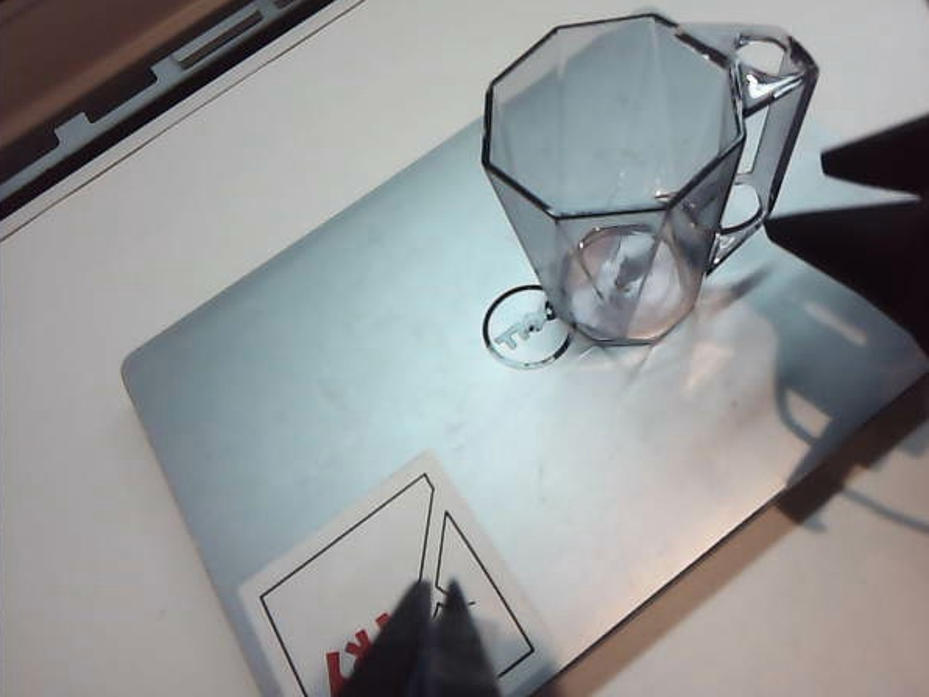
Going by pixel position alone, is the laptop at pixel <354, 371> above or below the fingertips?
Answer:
Above
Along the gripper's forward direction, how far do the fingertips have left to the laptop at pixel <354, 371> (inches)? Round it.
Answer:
8 in
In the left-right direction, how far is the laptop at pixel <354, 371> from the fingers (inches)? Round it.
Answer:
Left by 2 in
